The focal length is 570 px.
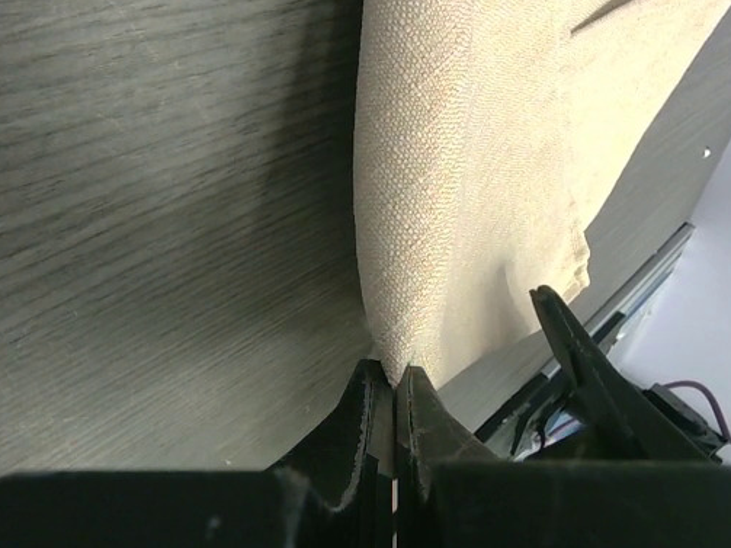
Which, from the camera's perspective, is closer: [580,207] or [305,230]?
[305,230]

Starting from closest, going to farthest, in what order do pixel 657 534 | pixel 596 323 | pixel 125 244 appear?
pixel 657 534
pixel 125 244
pixel 596 323

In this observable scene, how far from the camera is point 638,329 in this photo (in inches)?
30.31

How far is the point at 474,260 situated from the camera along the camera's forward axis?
0.769ft

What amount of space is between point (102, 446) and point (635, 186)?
381 millimetres

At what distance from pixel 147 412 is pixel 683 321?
31.61 inches

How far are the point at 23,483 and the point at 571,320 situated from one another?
209 mm

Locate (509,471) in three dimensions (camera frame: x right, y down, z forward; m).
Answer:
(0.009, 0.012, 0.033)

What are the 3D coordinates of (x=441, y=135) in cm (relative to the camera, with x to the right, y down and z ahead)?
(1.7, -3.1, 13.0)

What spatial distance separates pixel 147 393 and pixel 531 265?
18.9 centimetres

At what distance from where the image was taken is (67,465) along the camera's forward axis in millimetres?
140

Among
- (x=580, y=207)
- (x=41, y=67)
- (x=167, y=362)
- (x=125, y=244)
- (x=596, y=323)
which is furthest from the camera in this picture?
(x=596, y=323)

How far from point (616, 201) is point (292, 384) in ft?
0.931

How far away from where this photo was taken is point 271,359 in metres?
0.180

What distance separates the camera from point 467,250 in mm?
226

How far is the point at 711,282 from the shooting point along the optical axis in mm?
725

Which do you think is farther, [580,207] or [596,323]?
[596,323]

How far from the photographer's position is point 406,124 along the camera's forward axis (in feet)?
0.421

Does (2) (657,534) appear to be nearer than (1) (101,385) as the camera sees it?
Yes

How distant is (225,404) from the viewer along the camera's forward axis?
0.174 metres

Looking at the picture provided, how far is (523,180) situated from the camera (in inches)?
9.09

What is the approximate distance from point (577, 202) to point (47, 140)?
0.247m

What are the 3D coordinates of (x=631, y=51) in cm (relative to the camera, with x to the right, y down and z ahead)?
(11.7, -9.8, 24.6)
